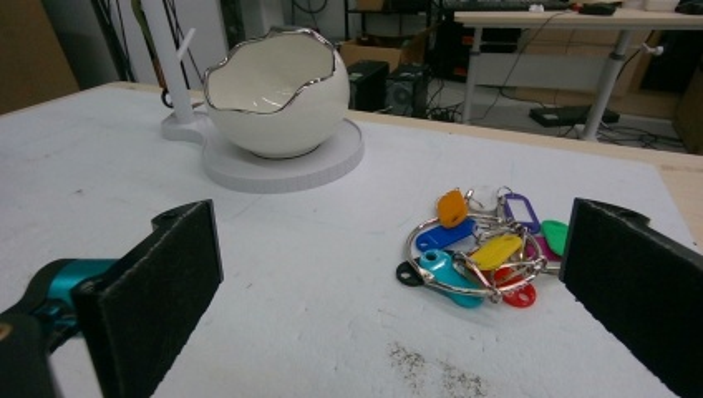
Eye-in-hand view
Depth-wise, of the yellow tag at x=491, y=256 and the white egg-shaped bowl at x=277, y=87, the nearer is the yellow tag.
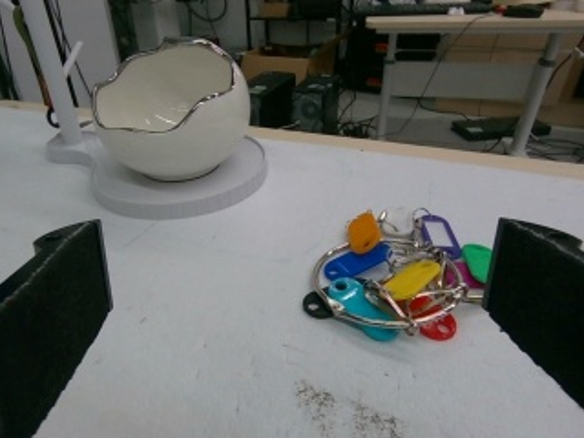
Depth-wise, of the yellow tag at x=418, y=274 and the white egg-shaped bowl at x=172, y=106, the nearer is the yellow tag.
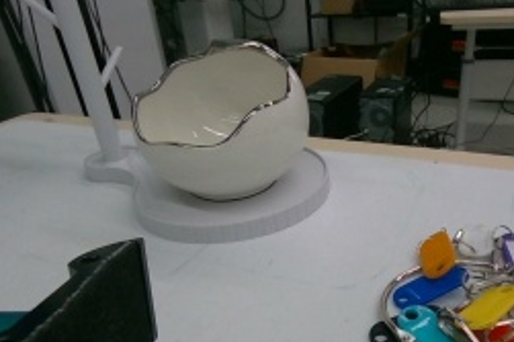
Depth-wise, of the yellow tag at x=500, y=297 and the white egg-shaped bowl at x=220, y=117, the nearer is the yellow tag.
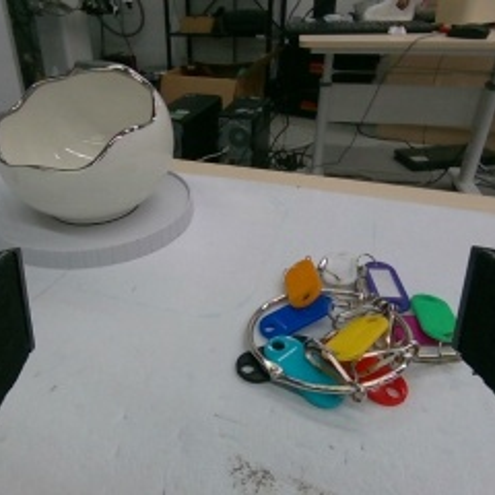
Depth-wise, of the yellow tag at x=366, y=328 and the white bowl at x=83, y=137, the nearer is the yellow tag.
